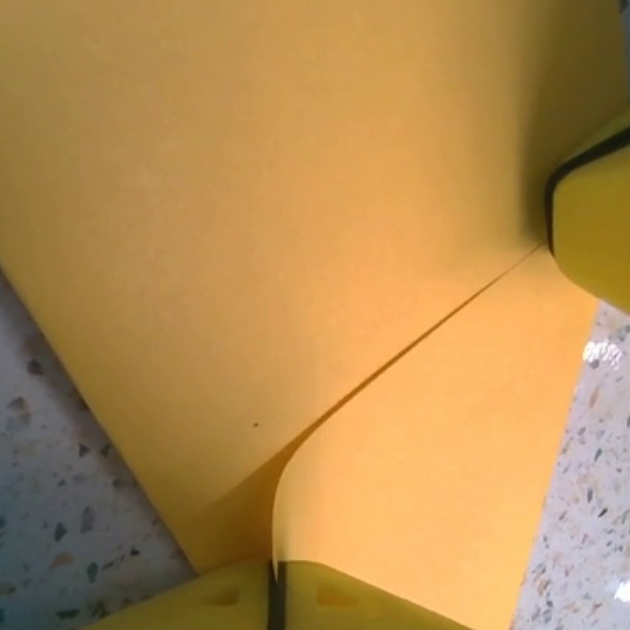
Question: How far apart are the fingertips and the paper at (240, 164), in cm? A rough figure will do.
Answer: 6 centimetres.

